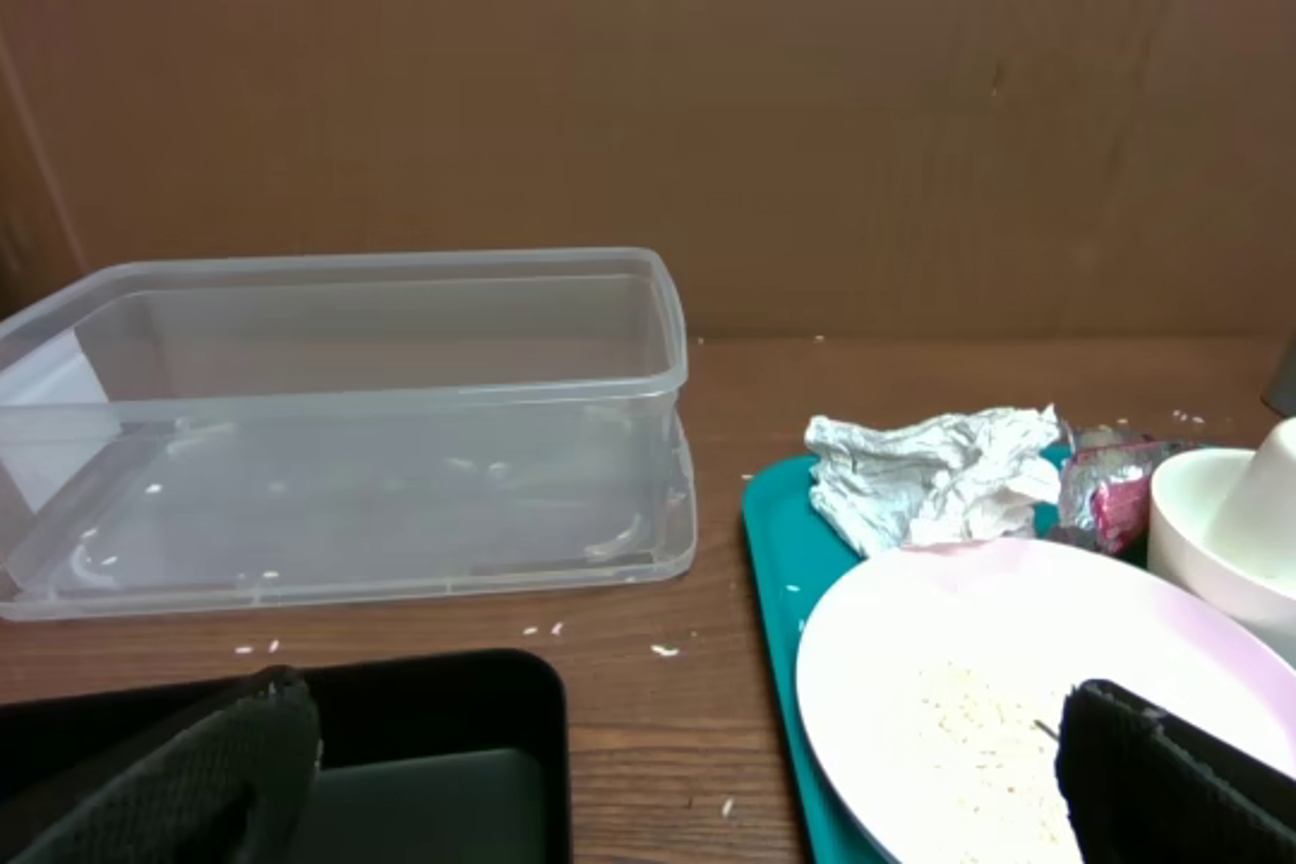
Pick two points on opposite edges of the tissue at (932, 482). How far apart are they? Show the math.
True size: about 11.5 cm
Edge pixels: (814, 487), (1056, 477)
Apparent size = sqrt((1056 - 814)^2 + (487 - 477)^2) = 242 px
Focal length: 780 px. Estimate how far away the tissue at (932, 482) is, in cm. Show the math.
Distance from the camera = focal length * true size / apparent size = 780 * 11.5 / 242 = 37.1 cm
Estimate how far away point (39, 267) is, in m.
0.57
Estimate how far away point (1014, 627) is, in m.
0.33
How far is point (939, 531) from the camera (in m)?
0.35
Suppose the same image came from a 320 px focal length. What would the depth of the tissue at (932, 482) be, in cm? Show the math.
Distance from the camera = focal length * true size / apparent size = 320 * 11.5 / 242 = 15.2 cm
